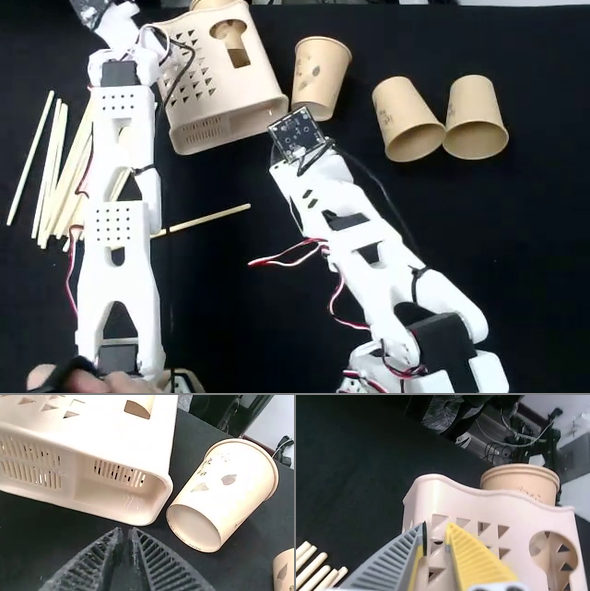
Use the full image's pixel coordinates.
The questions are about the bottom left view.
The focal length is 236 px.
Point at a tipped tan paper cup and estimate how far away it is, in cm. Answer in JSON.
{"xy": [223, 502], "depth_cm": 18.7}
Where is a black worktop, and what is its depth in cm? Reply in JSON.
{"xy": [24, 534], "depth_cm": 18.7}
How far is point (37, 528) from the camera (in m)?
0.192
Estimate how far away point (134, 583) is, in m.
0.188
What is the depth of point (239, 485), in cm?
19.2
